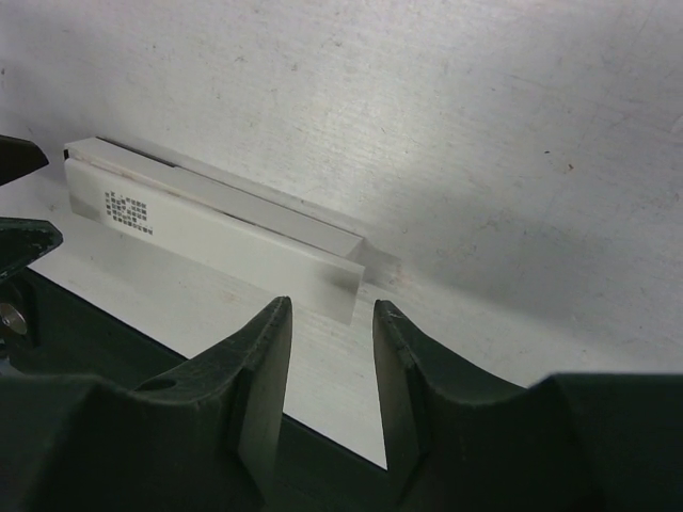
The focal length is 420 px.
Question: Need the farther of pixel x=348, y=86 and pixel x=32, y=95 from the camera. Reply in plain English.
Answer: Farther: pixel x=32, y=95

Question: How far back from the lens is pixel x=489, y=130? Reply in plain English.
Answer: About 14.4 cm.

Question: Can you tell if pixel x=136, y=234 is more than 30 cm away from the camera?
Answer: no

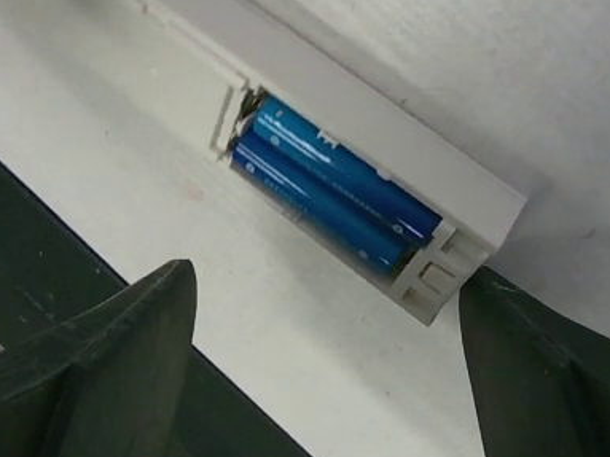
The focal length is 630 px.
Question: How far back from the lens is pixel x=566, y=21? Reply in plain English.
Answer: About 10.7 cm.

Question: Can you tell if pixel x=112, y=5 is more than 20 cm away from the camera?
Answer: no

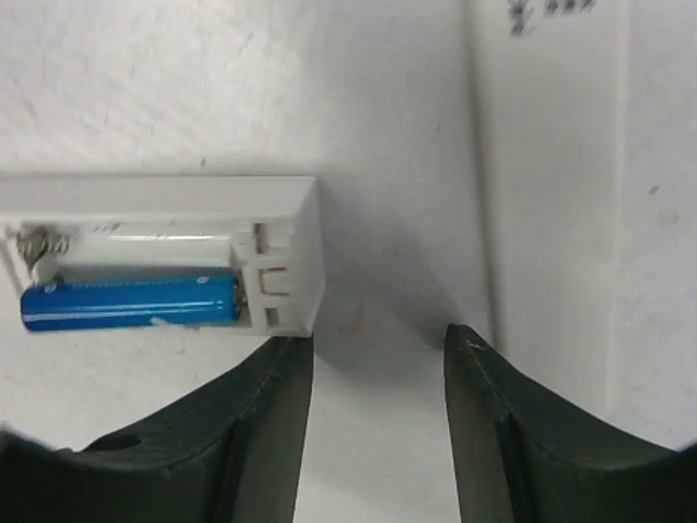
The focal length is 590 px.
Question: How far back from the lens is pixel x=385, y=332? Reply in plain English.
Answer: About 15.0 cm.

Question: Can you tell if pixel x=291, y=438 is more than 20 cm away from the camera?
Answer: no

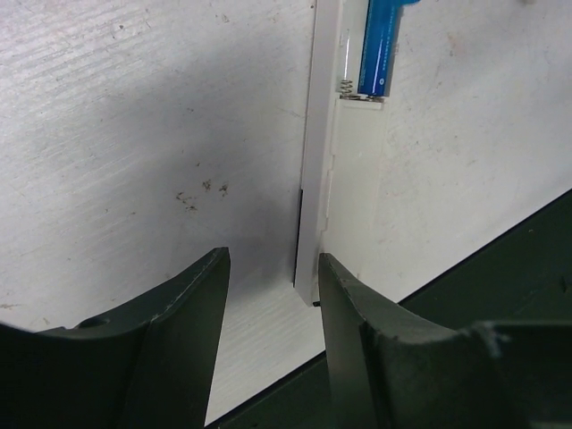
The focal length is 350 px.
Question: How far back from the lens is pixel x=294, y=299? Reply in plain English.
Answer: About 18.4 cm.

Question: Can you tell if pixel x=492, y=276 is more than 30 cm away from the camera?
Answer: no

